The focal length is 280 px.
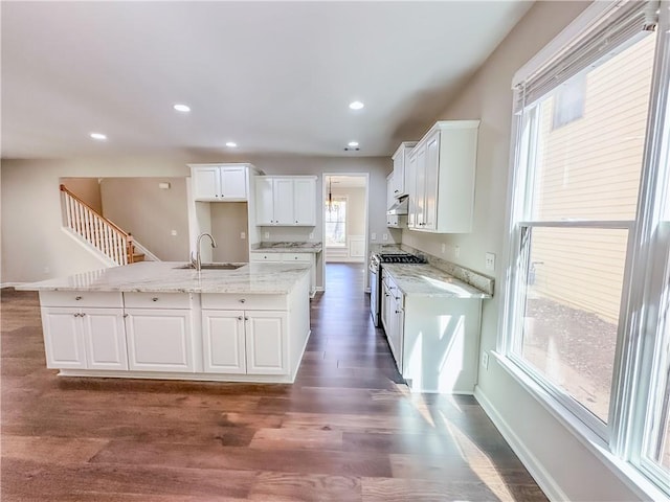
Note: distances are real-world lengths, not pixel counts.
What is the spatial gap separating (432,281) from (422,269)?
673 mm

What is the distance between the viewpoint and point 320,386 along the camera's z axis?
96.8 inches

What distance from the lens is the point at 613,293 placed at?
47.8 inches

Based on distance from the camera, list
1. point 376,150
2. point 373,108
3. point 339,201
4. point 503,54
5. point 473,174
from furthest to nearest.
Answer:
1. point 339,201
2. point 376,150
3. point 373,108
4. point 473,174
5. point 503,54

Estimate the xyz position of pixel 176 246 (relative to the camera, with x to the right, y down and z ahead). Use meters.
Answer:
(-3.98, -0.12, 7.06)

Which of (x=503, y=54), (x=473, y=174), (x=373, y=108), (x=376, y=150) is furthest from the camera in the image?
(x=376, y=150)

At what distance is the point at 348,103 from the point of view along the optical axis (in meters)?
2.99

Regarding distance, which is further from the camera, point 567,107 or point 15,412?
point 15,412

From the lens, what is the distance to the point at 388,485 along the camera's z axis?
5.02ft

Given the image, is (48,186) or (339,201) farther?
(339,201)

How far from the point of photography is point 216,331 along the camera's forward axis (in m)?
2.44

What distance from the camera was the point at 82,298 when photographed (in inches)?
97.1

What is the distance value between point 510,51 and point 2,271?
9.14m

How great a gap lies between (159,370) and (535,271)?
3.07 metres

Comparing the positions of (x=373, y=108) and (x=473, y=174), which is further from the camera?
(x=373, y=108)

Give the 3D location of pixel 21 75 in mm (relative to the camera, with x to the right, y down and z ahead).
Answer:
(-2745, -1535, 2465)

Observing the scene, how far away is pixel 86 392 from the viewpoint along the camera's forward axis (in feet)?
7.81

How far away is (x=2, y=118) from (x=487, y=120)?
5.55 meters

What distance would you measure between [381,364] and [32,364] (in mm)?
3495

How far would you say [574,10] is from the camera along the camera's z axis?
1.38 meters

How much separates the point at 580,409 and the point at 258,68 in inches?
121

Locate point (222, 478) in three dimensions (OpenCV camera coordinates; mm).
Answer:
(-628, 1272, 1572)

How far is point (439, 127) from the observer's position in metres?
2.37
